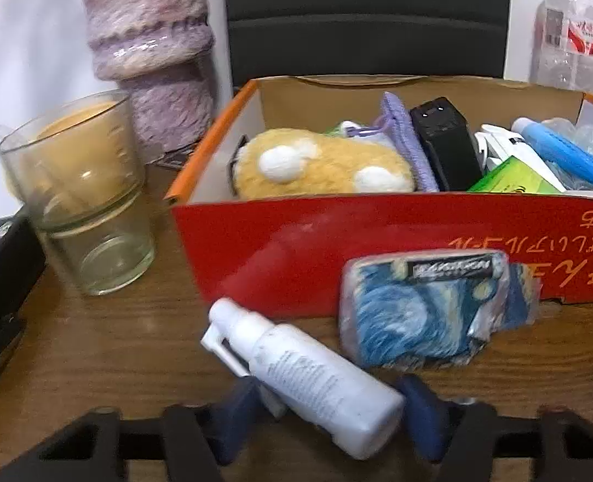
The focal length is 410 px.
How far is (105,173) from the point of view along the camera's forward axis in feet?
0.64

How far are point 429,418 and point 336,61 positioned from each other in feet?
1.04

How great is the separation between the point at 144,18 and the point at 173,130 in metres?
0.12

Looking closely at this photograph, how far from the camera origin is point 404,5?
301 mm

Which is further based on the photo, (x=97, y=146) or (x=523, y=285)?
(x=97, y=146)

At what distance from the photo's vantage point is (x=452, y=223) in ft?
0.51

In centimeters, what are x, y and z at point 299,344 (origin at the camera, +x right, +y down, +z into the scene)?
(0.1, 3.9, 15.3)

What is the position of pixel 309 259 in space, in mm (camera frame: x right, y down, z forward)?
(5, 7, 169)

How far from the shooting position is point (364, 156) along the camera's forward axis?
0.21m

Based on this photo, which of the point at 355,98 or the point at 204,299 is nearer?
the point at 204,299

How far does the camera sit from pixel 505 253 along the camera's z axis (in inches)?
5.99

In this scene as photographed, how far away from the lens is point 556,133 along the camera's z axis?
0.952 ft

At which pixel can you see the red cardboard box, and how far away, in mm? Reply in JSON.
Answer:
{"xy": [426, 222], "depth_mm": 155}

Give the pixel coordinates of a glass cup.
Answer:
[80, 201]

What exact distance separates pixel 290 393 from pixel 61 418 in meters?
0.12

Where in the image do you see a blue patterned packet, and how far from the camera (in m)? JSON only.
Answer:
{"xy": [431, 308], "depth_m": 0.155}

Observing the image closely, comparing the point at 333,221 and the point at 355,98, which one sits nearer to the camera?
the point at 333,221

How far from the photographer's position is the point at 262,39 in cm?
33.1

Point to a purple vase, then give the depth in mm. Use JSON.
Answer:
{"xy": [149, 32], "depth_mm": 328}

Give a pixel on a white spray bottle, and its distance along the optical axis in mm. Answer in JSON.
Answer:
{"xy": [305, 375], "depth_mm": 142}

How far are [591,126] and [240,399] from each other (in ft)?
1.17

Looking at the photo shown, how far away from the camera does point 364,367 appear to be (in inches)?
6.60
